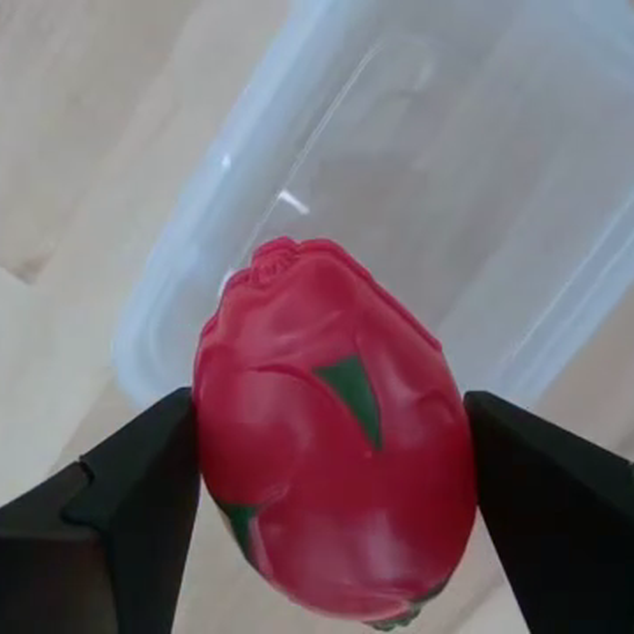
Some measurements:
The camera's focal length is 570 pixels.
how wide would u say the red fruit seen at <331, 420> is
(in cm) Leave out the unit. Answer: 5.7
